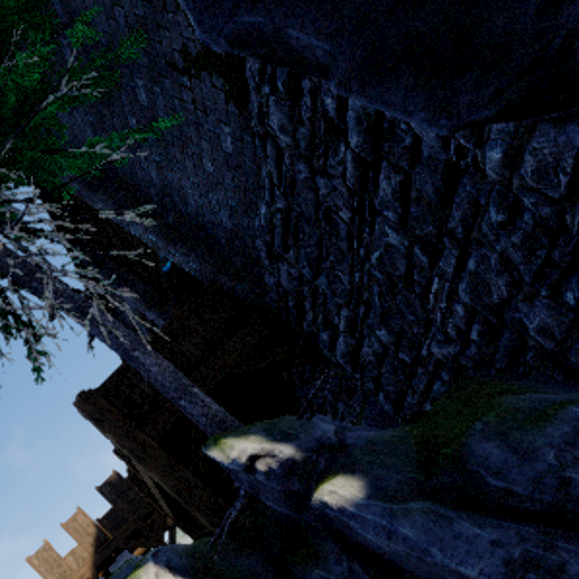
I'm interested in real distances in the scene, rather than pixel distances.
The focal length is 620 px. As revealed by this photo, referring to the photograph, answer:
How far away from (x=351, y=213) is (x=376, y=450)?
2781 mm

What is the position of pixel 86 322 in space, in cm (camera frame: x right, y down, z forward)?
(-193, 34, 570)

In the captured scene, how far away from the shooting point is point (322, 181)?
20.4 ft

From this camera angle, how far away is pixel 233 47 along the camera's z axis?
3.15 meters

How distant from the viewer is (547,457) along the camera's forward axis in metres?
3.19

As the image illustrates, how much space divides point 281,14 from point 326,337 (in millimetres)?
5496

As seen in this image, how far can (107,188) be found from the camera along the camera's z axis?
10.9m

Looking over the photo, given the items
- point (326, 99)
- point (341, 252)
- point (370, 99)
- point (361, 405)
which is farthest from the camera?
point (361, 405)

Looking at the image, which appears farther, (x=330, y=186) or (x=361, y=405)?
(x=361, y=405)

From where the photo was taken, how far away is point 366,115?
5149 millimetres

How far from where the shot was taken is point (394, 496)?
3.54 metres

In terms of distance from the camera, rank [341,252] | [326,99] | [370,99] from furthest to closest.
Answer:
1. [341,252]
2. [326,99]
3. [370,99]

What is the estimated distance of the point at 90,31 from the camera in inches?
228

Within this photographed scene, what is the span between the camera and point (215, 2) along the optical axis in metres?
3.05

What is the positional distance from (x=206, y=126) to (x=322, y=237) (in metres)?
2.25

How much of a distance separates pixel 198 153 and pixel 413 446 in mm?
5705

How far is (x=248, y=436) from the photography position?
4.63 meters

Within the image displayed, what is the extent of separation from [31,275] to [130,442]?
108 inches

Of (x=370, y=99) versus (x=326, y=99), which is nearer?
(x=370, y=99)

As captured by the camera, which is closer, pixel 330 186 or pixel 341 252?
pixel 330 186

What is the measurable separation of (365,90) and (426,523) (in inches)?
85.8

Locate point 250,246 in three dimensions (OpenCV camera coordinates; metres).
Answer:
(-0.61, -0.55, 9.27)

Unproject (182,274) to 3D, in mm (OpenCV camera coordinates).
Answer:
(-2089, -215, 11921)
